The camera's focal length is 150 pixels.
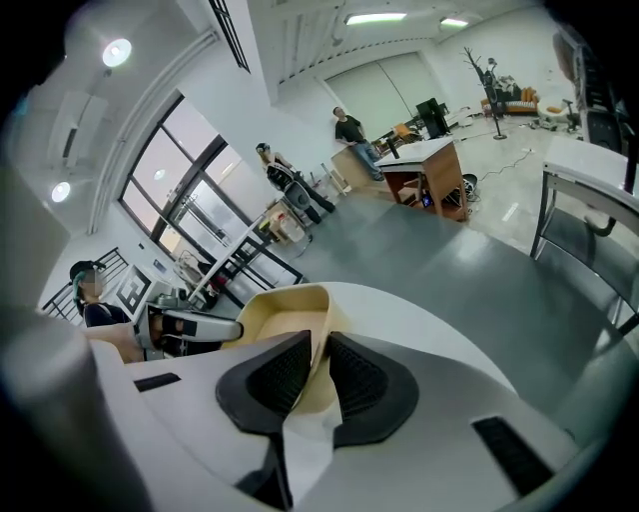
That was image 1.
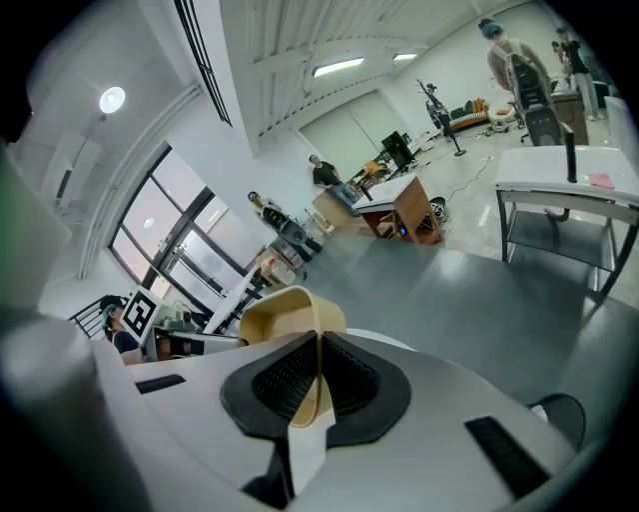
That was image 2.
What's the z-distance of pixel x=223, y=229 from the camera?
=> Approximately 3.25 m.
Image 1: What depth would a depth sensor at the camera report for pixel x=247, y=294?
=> Approximately 2.49 m.
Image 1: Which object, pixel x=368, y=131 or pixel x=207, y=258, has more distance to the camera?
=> Pixel x=207, y=258.
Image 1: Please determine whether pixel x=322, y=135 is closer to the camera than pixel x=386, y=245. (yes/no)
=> No.
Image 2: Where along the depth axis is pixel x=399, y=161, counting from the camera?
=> Approximately 3.70 m.
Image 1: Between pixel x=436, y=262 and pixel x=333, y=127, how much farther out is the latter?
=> Approximately 1.85 m.
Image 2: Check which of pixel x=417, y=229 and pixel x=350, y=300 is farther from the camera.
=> Pixel x=417, y=229.
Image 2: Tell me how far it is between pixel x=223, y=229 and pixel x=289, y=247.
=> Approximately 1.79 m.
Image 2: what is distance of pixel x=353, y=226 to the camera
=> Approximately 2.81 m.
